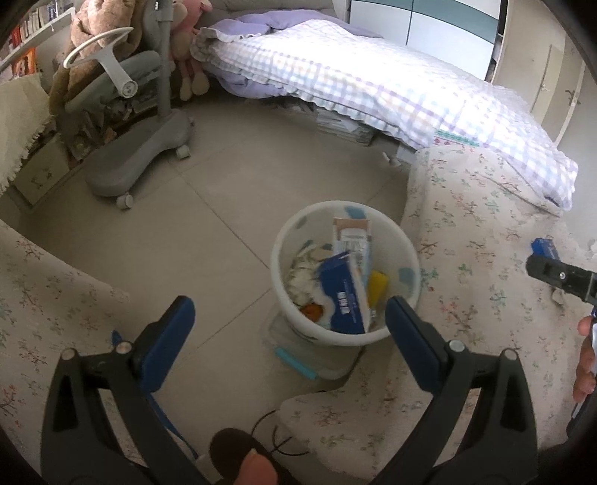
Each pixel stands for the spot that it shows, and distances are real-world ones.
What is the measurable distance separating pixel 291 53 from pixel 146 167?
2.449ft

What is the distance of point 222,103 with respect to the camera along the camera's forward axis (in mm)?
1164

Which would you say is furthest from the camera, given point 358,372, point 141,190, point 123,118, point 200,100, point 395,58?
point 200,100

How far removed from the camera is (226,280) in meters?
0.563

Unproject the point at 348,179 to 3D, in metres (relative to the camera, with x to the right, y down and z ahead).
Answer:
(0.211, -0.196, 0.787)

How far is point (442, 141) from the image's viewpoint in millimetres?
434

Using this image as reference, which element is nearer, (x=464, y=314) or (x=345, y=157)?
(x=464, y=314)

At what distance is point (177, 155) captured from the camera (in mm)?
819

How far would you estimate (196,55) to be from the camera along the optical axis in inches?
34.38

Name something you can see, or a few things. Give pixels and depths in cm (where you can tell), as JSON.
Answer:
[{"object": "grey wheeled chair", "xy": [141, 149], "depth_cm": 73.7}, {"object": "checked quilt", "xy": [373, 86], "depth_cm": 50.8}, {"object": "tall carton", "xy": [353, 232], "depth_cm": 28.6}, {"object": "blue box", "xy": [344, 294], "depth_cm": 26.5}, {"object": "cable", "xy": [276, 440]}, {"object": "white trash bin", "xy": [404, 246], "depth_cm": 27.4}]

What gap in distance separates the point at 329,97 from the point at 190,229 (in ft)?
1.944

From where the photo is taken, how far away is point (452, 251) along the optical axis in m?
0.251

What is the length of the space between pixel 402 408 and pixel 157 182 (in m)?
0.946

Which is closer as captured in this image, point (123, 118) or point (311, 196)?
point (311, 196)

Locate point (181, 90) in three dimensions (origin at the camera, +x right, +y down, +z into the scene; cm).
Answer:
(-64.7, -86.2, 107.0)

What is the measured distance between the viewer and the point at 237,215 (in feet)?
2.236

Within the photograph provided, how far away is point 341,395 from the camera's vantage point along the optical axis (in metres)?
0.294

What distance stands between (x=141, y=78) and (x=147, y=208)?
50.4 centimetres
